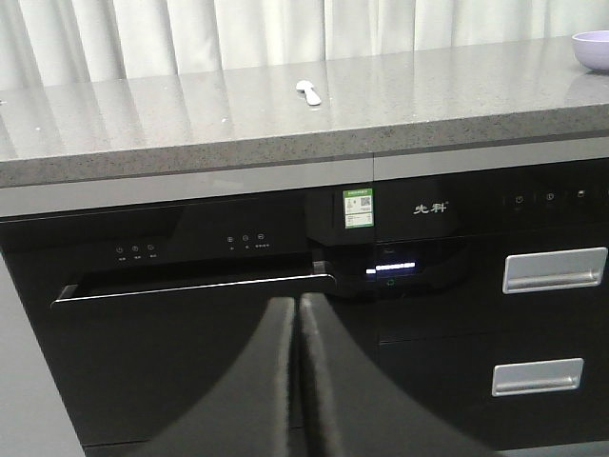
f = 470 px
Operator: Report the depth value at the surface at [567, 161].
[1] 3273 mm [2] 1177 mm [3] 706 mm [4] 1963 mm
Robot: 3
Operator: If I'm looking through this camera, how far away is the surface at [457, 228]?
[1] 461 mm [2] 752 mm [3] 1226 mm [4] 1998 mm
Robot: 2
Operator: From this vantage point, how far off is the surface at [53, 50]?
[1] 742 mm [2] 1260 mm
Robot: 2
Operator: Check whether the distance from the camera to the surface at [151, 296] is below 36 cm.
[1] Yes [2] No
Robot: 2
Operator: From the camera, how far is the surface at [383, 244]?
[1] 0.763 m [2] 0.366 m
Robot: 1
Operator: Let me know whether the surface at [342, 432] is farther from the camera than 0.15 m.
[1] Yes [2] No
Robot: 2
